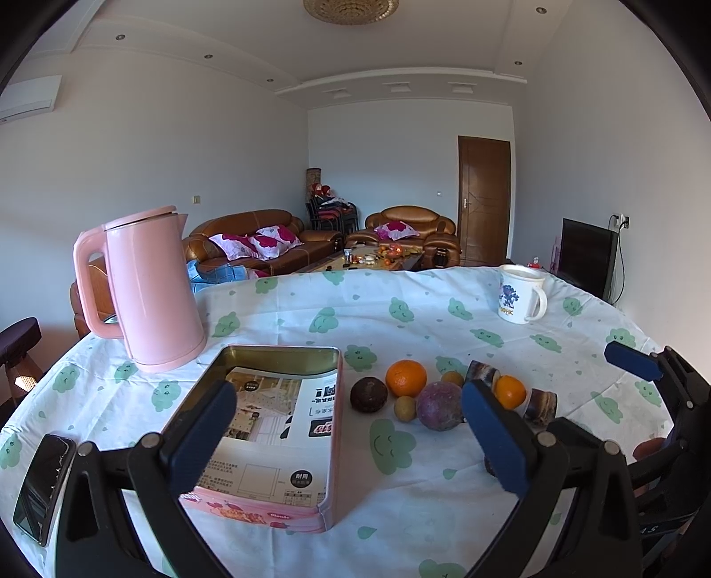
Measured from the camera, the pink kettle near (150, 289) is 30.0 cm away.
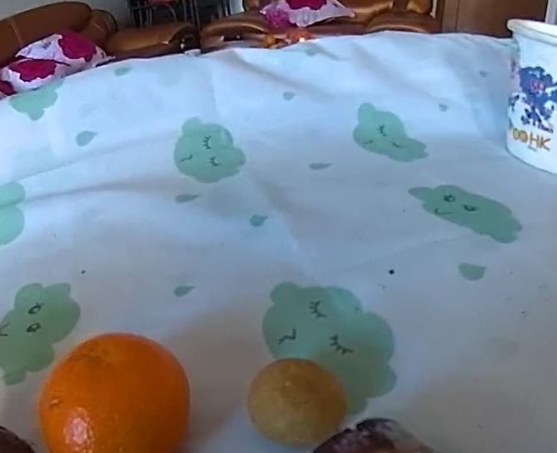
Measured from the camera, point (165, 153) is 33.3 cm away.
